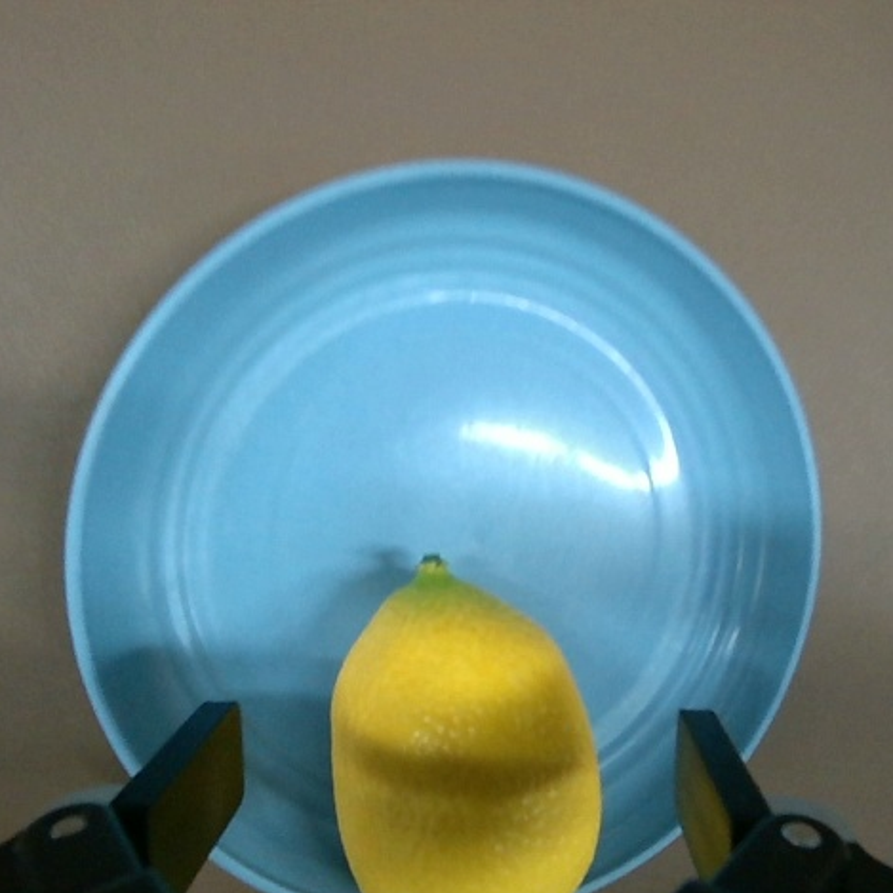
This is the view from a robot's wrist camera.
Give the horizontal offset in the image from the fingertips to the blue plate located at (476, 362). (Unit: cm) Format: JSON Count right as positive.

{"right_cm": 0.2}

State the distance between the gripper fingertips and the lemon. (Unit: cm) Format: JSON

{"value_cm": 1.2}

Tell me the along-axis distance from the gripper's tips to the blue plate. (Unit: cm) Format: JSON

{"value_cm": 4.7}

